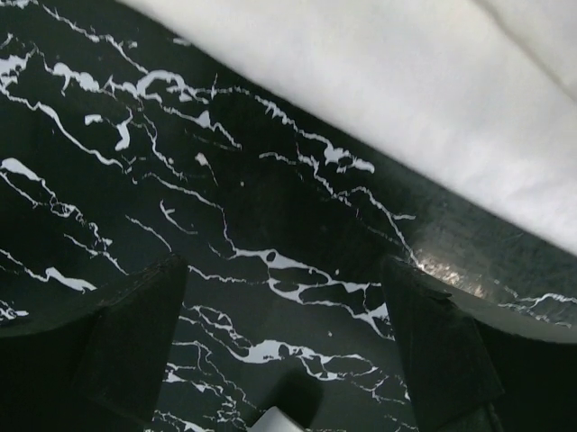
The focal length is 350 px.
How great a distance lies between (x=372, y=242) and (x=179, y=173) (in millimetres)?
112

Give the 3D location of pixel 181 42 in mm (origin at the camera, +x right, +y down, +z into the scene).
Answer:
(-55, -90, 177)

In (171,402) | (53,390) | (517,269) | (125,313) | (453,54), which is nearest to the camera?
(53,390)

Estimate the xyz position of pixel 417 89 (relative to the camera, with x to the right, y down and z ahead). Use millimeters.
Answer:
(58, -59, 158)

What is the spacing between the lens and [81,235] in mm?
219

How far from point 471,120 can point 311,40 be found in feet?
0.265

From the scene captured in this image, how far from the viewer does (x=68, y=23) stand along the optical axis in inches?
7.31

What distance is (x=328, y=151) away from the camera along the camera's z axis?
7.00 inches

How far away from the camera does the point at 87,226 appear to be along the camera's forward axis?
21.7 cm

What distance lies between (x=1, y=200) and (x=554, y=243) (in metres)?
0.318

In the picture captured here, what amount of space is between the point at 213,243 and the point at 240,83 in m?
0.089

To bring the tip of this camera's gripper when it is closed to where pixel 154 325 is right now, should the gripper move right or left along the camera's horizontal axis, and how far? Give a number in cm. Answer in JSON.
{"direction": "left", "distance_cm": 4.1}

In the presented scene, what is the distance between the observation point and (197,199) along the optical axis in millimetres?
198

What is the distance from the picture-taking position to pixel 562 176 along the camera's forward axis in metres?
0.155

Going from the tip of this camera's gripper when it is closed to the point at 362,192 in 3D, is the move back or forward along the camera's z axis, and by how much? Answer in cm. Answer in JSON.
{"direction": "forward", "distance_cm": 3.1}

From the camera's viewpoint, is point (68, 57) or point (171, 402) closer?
point (68, 57)

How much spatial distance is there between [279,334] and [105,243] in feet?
0.398

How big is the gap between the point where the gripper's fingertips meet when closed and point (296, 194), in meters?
0.050

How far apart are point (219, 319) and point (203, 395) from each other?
6.2 cm

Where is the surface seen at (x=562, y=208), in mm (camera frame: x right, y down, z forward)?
(124, -5, 158)

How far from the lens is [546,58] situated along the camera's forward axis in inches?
5.72

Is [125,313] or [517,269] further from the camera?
[517,269]

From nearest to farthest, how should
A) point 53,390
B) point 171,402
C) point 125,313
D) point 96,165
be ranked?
point 53,390
point 125,313
point 96,165
point 171,402

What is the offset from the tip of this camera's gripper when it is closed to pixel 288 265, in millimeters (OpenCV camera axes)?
(1, 7, 49)

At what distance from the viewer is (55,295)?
0.236m

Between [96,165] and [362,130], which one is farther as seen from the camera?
[96,165]

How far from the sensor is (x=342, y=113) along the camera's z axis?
0.550ft
